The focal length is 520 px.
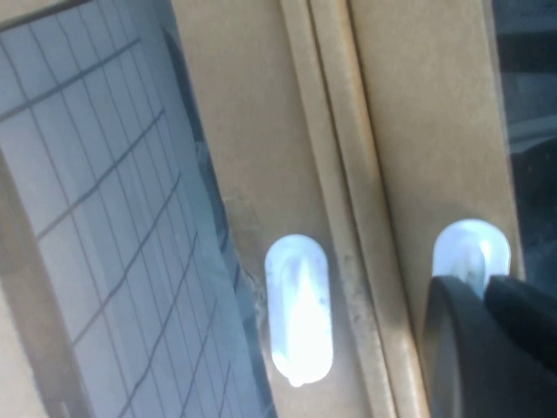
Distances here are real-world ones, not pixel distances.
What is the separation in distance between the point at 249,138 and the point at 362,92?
0.030 metres

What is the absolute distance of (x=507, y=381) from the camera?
0.070 meters

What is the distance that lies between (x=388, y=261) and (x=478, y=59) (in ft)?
0.161

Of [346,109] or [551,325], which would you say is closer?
[551,325]

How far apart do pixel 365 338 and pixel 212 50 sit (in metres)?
0.080

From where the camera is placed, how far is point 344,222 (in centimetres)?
12.7

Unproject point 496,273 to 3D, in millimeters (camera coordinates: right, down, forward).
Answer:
(48, 13, 114)

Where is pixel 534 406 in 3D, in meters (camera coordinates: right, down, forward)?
(0.031, 0.023, 0.063)

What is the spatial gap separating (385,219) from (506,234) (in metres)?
0.026

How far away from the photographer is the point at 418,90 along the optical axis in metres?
0.117

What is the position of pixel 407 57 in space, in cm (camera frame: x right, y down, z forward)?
(3.0, -3.5, 11.6)

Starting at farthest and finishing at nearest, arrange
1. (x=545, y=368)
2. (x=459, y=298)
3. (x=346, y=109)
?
(x=346, y=109)
(x=459, y=298)
(x=545, y=368)

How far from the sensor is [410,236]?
125mm

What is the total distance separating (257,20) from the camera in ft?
0.404

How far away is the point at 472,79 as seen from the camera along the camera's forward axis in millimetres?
113

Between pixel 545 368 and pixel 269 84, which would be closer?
pixel 545 368

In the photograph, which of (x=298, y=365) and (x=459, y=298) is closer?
(x=459, y=298)

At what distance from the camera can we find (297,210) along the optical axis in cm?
13.1

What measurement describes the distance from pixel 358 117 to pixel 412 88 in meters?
0.013

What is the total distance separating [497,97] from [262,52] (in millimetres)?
53

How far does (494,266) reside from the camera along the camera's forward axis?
0.375 feet

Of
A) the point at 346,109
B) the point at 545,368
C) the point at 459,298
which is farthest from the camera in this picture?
the point at 346,109

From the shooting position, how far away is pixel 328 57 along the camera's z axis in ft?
0.392
